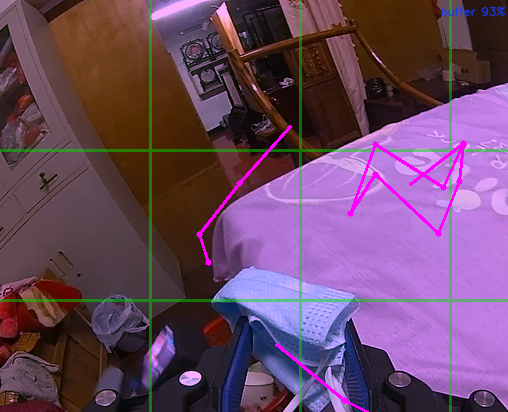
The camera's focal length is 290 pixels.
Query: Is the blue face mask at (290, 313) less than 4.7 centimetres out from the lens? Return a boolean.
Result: false
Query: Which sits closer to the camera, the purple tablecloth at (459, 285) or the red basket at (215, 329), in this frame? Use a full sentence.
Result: Between the purple tablecloth at (459, 285) and the red basket at (215, 329), the one that comes first in depth is the purple tablecloth.
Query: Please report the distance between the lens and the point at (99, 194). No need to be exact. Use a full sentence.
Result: From where the picture was taken, the point at (99, 194) is about 114 centimetres away.
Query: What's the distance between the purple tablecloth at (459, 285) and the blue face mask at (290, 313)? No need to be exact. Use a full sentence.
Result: distance from the purple tablecloth at (459, 285) to the blue face mask at (290, 313) is roughly 14 centimetres
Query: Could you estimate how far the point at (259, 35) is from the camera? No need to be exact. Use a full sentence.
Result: The camera is separated from the point at (259, 35) by 349 centimetres.
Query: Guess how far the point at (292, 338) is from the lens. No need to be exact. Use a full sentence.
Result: From the viewpoint of this photo, the point at (292, 338) is 9 centimetres away.
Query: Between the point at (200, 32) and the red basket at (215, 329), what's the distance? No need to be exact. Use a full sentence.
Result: distance from the point at (200, 32) to the red basket at (215, 329) is roughly 527 centimetres
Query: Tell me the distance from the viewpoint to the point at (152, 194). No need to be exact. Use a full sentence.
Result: The point at (152, 194) appears at a camera distance of 161 centimetres.
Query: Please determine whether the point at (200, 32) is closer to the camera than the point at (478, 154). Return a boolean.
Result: false
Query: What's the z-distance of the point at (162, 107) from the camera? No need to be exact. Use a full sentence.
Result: Relative to the camera, the point at (162, 107) sits at a depth of 148 centimetres.
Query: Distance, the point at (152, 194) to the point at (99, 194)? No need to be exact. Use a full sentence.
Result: The distance of the point at (152, 194) from the point at (99, 194) is about 48 centimetres.
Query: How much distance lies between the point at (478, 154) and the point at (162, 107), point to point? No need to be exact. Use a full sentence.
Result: The distance from the point at (478, 154) to the point at (162, 107) is 151 centimetres.
